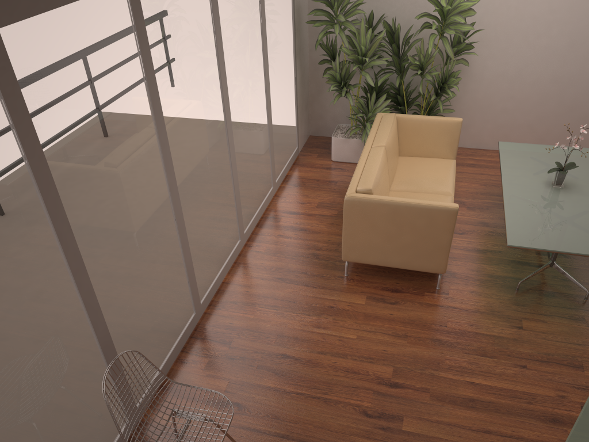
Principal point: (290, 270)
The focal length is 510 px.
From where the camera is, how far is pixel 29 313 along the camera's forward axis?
2.24 meters

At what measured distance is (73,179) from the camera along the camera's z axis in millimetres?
2396

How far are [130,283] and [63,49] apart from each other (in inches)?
51.4

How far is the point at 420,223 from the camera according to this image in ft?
12.9

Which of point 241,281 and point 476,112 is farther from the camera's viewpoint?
point 476,112

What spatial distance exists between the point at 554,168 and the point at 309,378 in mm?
2806

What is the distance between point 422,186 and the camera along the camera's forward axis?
4808mm

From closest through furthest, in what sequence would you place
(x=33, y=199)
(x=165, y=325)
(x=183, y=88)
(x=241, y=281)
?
1. (x=33, y=199)
2. (x=183, y=88)
3. (x=165, y=325)
4. (x=241, y=281)

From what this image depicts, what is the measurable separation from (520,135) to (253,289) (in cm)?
395

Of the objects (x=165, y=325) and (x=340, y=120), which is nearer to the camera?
(x=165, y=325)

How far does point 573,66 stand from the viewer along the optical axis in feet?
18.0

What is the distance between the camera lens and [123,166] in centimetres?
277

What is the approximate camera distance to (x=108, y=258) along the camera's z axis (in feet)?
9.03

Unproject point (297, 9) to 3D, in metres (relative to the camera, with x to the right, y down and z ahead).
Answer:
(0.07, -2.81, 5.47)

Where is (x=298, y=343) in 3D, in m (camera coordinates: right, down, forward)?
(0.06, 0.55, 3.84)

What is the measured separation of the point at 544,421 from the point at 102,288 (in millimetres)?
2813

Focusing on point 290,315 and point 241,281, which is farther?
point 241,281

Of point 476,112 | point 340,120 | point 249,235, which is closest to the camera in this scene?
point 249,235

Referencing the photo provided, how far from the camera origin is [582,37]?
17.4ft

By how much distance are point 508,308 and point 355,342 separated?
50.8 inches

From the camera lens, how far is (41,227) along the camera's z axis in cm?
223

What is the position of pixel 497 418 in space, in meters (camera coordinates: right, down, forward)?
(1.32, 0.95, 3.26)

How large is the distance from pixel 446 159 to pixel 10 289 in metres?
4.36
